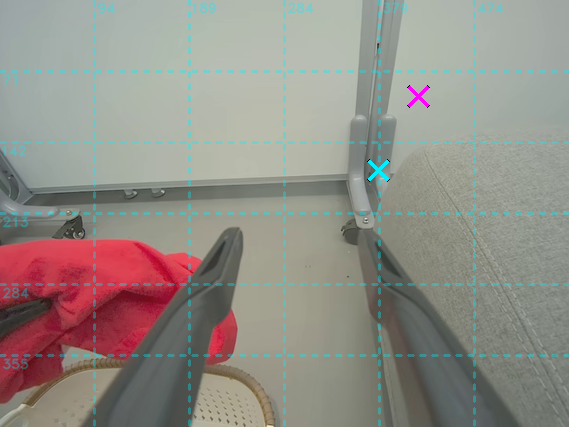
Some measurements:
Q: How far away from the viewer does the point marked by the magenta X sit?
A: 25.2 in
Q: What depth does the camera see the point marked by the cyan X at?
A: 28.8 in
